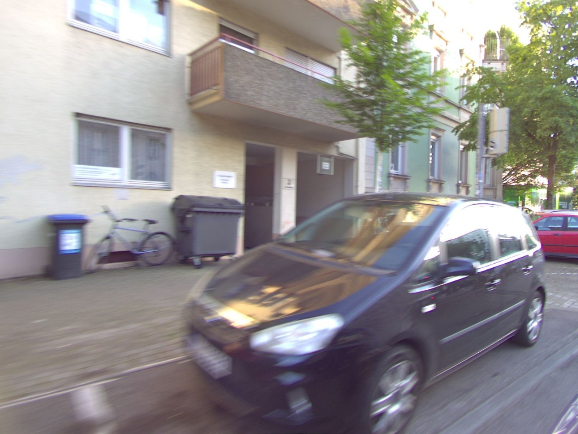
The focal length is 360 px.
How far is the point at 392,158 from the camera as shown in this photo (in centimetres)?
1393

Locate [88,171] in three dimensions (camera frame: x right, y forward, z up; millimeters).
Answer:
(-3833, 7016, 830)

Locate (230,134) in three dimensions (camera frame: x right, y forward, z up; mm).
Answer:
(-1432, 8906, 1955)

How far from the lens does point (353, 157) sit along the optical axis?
40.3ft

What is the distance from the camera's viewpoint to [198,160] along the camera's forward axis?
836 centimetres

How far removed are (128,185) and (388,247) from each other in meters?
5.55

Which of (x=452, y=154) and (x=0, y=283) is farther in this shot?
(x=452, y=154)

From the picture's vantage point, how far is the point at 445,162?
1714 centimetres

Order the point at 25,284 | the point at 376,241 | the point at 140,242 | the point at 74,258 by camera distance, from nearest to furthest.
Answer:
1. the point at 376,241
2. the point at 25,284
3. the point at 74,258
4. the point at 140,242

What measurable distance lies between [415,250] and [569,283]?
4737 mm

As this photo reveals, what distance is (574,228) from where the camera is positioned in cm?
980

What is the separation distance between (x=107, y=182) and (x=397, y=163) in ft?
37.5

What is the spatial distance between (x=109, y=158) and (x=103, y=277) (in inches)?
99.1

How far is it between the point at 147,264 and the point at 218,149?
301 centimetres

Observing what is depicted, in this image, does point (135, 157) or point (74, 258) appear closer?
point (74, 258)

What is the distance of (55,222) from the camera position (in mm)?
5986

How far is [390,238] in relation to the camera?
420cm

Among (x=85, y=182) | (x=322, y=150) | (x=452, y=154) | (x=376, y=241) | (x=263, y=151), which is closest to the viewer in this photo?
(x=376, y=241)

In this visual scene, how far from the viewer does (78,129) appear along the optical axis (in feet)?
23.1

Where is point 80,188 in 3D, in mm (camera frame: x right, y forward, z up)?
(-3856, 6809, 505)

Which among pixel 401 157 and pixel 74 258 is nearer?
pixel 74 258

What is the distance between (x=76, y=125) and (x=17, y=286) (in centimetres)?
307

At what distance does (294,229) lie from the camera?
3493 mm
